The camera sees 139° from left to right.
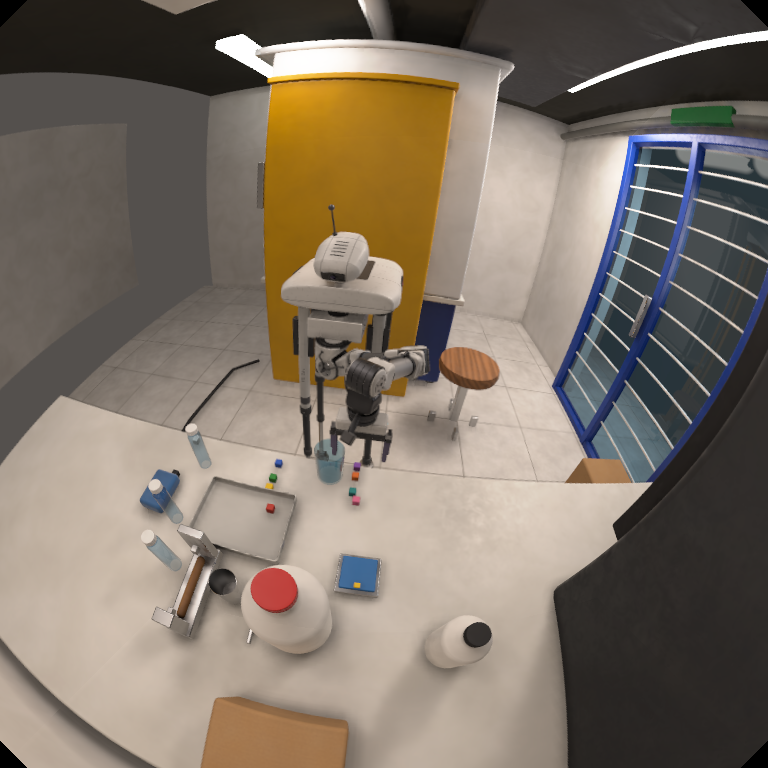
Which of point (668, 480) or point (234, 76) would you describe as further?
point (234, 76)

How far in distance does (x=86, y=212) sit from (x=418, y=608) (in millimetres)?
6180

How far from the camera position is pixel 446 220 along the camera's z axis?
2.02 m

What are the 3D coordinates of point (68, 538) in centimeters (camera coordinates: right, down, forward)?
(-98.7, 48.3, 54.3)

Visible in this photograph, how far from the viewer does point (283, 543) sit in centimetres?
73.3

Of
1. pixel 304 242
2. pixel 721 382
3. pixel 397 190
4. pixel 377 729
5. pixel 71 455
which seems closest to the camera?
pixel 377 729

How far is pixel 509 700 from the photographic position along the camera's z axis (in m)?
0.43

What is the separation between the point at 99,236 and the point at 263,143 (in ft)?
10.43

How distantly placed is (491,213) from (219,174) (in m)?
3.96

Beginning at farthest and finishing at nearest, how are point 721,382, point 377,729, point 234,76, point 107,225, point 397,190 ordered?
1. point 107,225
2. point 234,76
3. point 397,190
4. point 721,382
5. point 377,729

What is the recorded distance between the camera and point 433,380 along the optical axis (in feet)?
9.51

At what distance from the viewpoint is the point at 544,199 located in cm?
344.1

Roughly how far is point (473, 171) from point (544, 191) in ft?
8.26

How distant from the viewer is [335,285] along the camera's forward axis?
3.345 ft

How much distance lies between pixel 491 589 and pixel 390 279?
1090 millimetres

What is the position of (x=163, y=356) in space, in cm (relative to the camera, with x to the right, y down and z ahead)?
(-241.5, -30.1, 286.9)

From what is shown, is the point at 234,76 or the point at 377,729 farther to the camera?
the point at 234,76

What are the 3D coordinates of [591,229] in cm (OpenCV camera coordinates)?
(225.1, -167.6, 262.4)

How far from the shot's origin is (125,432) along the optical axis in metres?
0.94

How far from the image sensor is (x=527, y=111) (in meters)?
2.73

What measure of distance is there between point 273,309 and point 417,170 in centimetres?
148.8

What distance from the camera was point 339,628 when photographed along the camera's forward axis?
0.58 meters

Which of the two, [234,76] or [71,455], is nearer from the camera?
[71,455]
